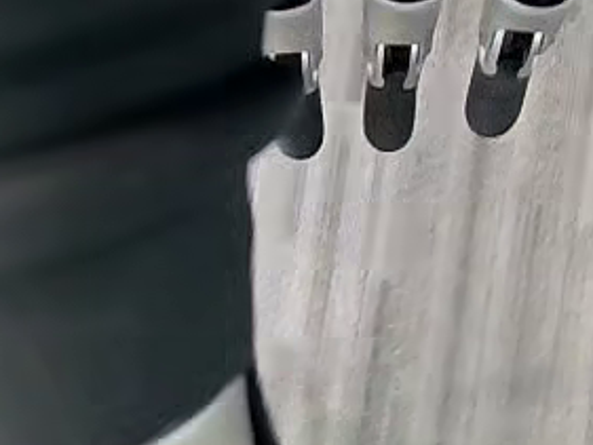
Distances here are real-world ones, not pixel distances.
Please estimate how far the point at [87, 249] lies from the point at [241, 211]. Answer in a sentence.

The point at [87, 249] and the point at [241, 211] are 17 mm apart.

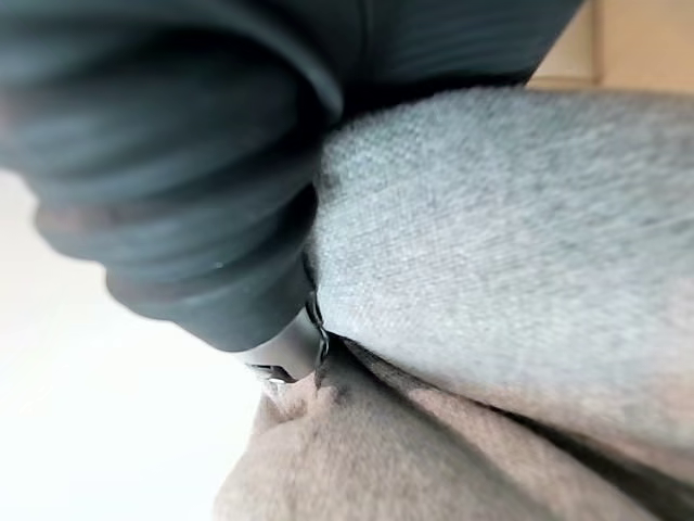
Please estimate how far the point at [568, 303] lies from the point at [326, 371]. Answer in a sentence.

The point at [568, 303] and the point at [326, 371] are 57 mm apart.

